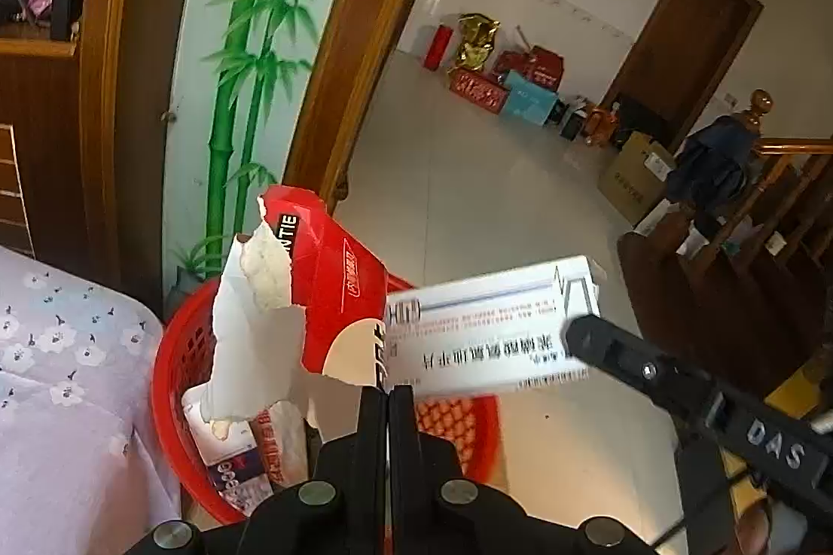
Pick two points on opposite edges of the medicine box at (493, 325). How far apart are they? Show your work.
True size ≈ 3.6 cm
Edges: (484, 275), (505, 391)
Size in the image = √((505 - 484)² + (391 - 275)²) = 118 px
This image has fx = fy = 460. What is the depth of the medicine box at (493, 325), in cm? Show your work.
Distance = focal length · true size / size in the image = 460 · 3.6 / 118 = 14.0 cm
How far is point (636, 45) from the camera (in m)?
3.332
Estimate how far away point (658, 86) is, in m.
3.523
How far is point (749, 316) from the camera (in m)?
2.002
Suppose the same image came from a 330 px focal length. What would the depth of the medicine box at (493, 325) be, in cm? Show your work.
Distance = focal length · true size / size in the image = 330 · 3.6 / 118 = 10.1 cm
